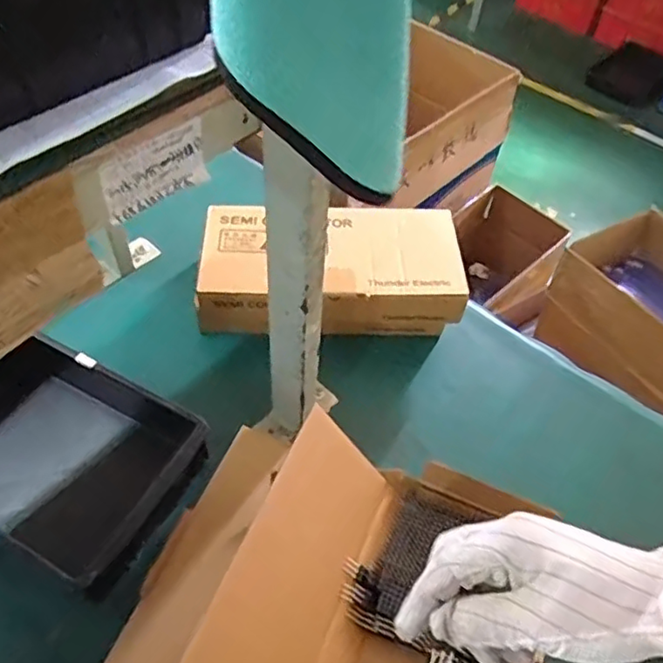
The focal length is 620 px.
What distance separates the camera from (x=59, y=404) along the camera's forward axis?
774 mm

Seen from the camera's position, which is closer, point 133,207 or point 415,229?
point 133,207

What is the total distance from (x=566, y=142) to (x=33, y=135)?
250.9cm

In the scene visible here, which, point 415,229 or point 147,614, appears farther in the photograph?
point 415,229

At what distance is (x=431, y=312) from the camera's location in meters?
0.776

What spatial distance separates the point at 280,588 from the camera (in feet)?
1.795

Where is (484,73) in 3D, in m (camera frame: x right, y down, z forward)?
(0.394, -0.664, 1.600)

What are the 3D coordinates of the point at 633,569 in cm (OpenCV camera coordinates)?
(15.4, 12.1, 31.6)

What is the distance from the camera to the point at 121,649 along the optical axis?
56.8 centimetres

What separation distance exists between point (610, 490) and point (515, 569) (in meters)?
0.500

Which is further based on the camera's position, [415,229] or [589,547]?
[415,229]

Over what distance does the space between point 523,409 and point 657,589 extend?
51.1 cm

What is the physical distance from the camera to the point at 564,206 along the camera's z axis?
2367 mm

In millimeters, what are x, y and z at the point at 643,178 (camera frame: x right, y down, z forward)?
(1244, -611, 2478)

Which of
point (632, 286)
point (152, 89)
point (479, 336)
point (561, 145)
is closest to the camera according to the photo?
point (152, 89)

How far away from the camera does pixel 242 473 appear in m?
0.671

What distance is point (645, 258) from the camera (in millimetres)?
1262

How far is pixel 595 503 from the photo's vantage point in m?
0.759

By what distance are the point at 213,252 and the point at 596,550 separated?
584mm

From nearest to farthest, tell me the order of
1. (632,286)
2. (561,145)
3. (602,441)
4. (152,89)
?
(152,89), (602,441), (632,286), (561,145)

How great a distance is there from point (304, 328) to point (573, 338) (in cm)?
82.4

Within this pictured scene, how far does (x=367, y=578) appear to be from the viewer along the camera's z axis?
623mm

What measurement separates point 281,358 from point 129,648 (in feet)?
1.015
